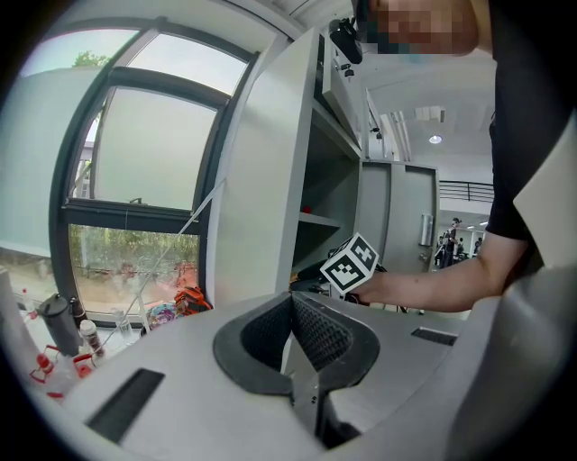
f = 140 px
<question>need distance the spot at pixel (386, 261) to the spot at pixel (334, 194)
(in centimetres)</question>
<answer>27.9</answer>
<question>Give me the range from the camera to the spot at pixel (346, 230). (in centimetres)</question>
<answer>42.8</answer>
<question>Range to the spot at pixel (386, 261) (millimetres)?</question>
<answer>342</answer>
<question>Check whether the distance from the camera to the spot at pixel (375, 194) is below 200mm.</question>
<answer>No.</answer>
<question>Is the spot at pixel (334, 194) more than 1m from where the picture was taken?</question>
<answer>No.</answer>
